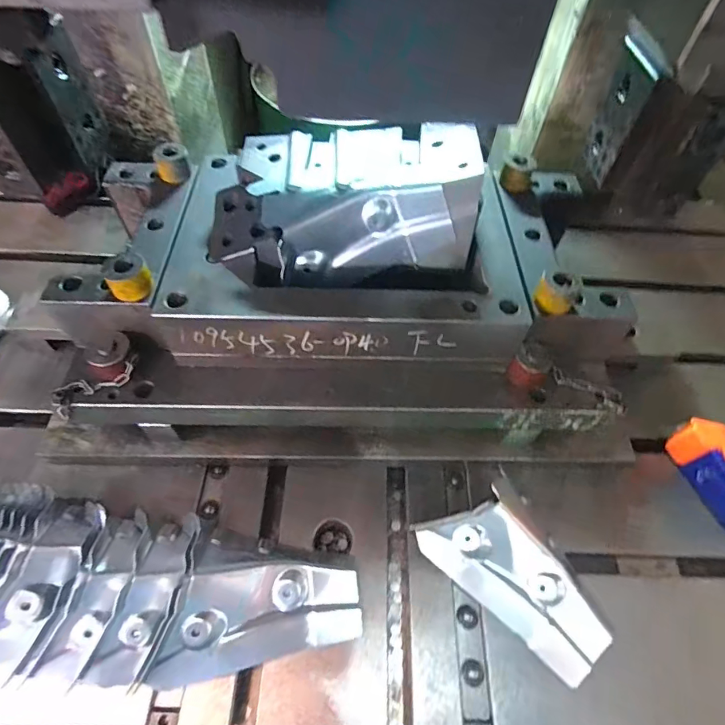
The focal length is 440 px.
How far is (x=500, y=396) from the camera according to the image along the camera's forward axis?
500 mm

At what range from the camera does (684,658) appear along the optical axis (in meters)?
0.463

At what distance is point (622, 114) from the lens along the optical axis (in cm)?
39.8

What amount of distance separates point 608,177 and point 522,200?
0.495ft

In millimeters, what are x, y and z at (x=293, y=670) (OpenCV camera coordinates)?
(-69, 307, 442)

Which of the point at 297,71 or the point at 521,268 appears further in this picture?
the point at 521,268

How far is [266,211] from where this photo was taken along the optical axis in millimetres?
457

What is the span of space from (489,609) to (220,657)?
281mm

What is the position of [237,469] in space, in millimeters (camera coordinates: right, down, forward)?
(-158, 135, 560)

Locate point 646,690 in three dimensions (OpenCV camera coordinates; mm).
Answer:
(277, 320, 432)

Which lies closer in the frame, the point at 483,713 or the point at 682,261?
the point at 483,713

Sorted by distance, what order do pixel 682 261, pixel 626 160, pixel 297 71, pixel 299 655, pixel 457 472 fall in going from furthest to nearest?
1. pixel 682 261
2. pixel 457 472
3. pixel 299 655
4. pixel 626 160
5. pixel 297 71

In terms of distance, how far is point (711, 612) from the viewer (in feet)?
1.686

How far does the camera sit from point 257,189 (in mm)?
466

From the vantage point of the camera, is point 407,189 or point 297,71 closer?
point 297,71

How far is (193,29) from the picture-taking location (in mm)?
261

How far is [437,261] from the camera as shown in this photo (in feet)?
1.626

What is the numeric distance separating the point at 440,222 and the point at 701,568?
1.720 ft

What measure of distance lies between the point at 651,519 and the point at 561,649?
0.204 metres

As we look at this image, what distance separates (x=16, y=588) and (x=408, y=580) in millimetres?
387

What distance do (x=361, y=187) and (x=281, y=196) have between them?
3.27 inches

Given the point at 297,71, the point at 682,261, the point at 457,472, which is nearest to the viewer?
the point at 297,71

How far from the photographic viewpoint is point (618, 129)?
1.318 ft
